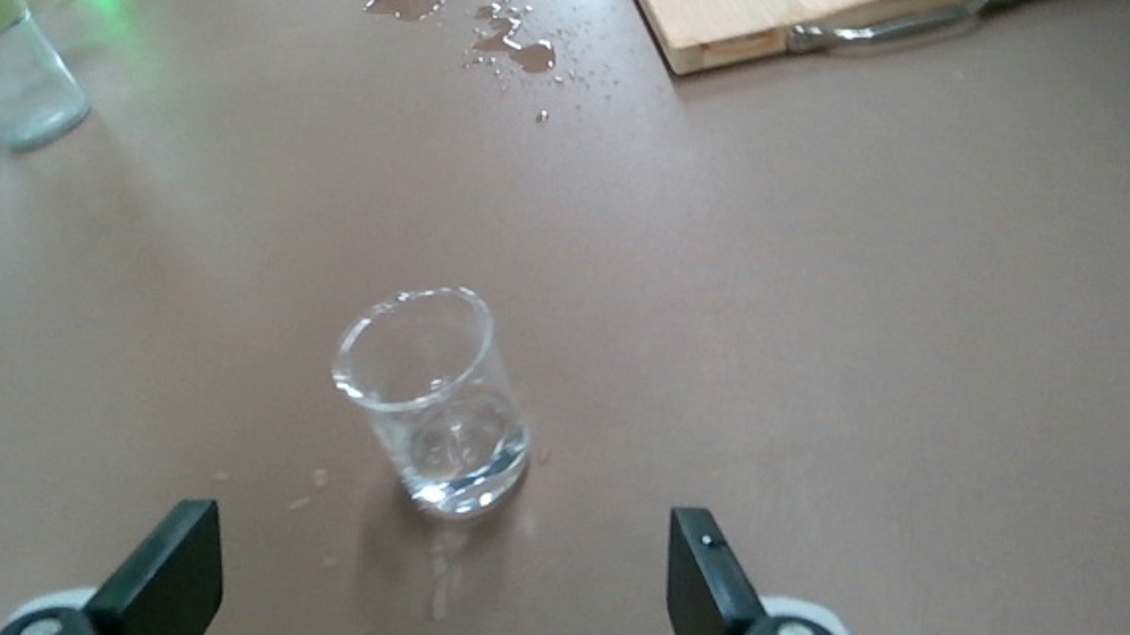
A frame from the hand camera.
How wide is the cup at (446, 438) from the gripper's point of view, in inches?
About 1.7 inches.
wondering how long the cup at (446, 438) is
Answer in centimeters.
Roughly 7.3 centimeters.
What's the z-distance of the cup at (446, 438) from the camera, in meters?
Roughly 0.227 meters from the viewpoint.
